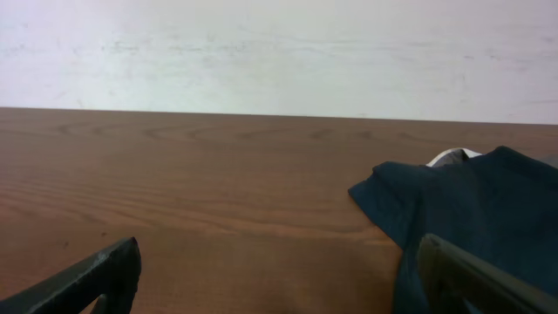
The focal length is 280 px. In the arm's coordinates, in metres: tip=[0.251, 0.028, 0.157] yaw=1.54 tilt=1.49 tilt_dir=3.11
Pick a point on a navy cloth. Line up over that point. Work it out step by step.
Navy cloth: pixel (481, 201)
Spot straight below the gripper: below the picture
Error right in the picture ≈ 0.227 m
Error up in the picture ≈ 0.188 m
Picture right, in the arm's axes = (cos(yaw), sin(yaw)) = (cos(1.54), sin(1.54)) = (0.031, 1.000)
Picture up, in the arm's axes = (-sin(yaw), cos(yaw)) = (-1.000, 0.031)
Move = error right × picture right + error up × picture up = 0.227 × (0.031, 1.000) + 0.188 × (-1.000, 0.031) = (-0.181, 0.233) m
Target = tip + move = (0.251, 0.028) + (-0.181, 0.233) = (0.070, 0.261) m
Distance to move = √((-0.181)² + 0.233²) = 0.295 m
Lined up already (within 0.02 m)? 0.295 ≥ 0.02, so no
